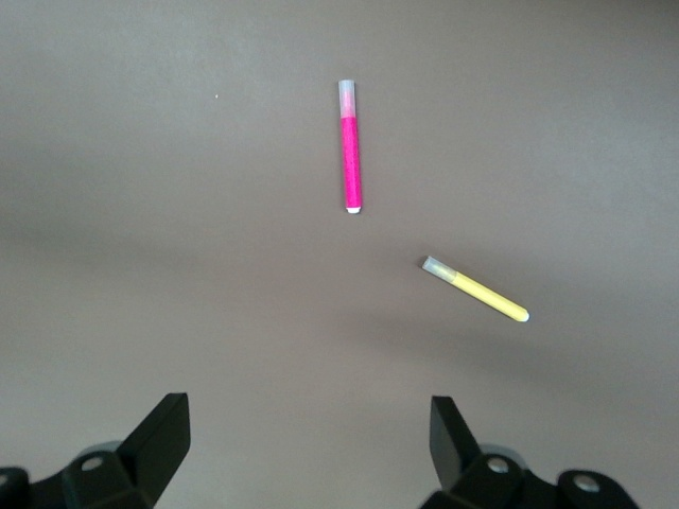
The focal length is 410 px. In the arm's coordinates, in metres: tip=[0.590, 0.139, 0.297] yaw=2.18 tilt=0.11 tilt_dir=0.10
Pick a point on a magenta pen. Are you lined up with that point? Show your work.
Magenta pen: pixel (347, 95)
Where the gripper would land: (344, 251)
Gap right in the picture ≈ 0.006 m
Gap up in the picture ≈ 0.163 m
Picture right, in the arm's axes = (cos(yaw), sin(yaw)) = (cos(2.18), sin(2.18)) = (-0.572, 0.820)
Picture up, in the arm's axes = (-sin(yaw), cos(yaw)) = (-0.820, -0.572)
Move = gap right × picture right + gap up × picture up = 0.006 × (-0.572, 0.820) + 0.163 × (-0.820, -0.572) = (-0.137, -0.088) m
Target = tip + move = (0.590, 0.139) + (-0.137, -0.088) = (0.453, 0.051) m
Length of the move = √((-0.137)² + (-0.088)²) = 0.163 m
Lined up (within 0.02 m)? 0.163 ≥ 0.02, so no
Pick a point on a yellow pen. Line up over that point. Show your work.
Yellow pen: pixel (432, 265)
Where the gripper would land: (344, 251)
Gap right in the picture ≈ 0.097 m
Gap up in the picture ≈ -0.015 m
Picture right, in the arm's axes = (cos(yaw), sin(yaw)) = (cos(2.18), sin(2.18)) = (-0.572, 0.820)
Picture up, in the arm's axes = (-sin(yaw), cos(yaw)) = (-0.820, -0.572)
Move = gap right × picture right + gap up × picture up = 0.097 × (-0.572, 0.820) + (-0.015) × (-0.820, -0.572) = (-0.043, 0.088) m
Target = tip + move = (0.590, 0.139) + (-0.043, 0.088) = (0.547, 0.227) m
Length of the move = √((-0.043)² + 0.088²) = 0.098 m
Already lined up (within 0.02 m)? 0.098 ≥ 0.02, so no
